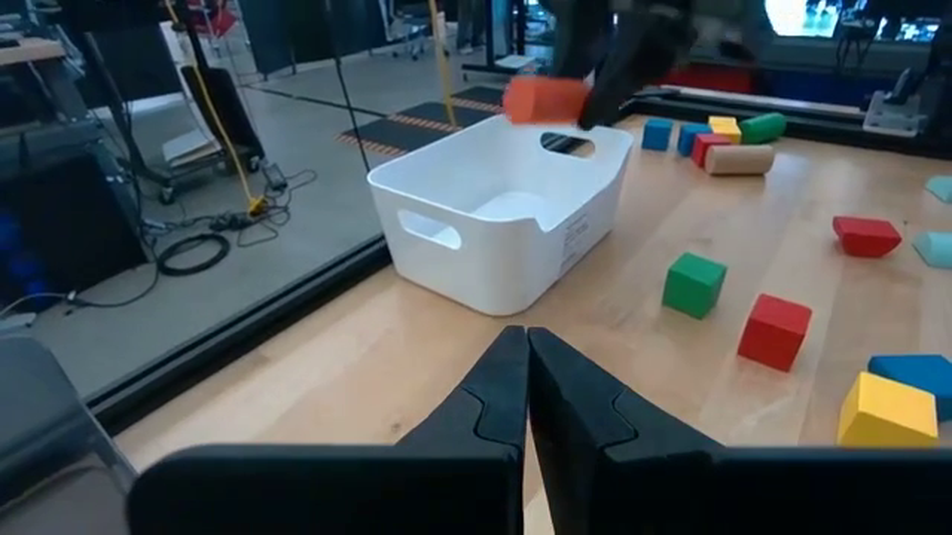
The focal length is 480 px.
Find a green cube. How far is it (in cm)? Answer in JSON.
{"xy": [695, 274], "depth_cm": 32.2}
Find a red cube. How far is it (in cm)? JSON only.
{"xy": [778, 321], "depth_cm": 27.9}
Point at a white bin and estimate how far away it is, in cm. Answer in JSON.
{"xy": [497, 207], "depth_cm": 47.1}
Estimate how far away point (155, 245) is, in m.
2.183
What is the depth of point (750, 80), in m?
1.957
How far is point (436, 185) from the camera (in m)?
0.418
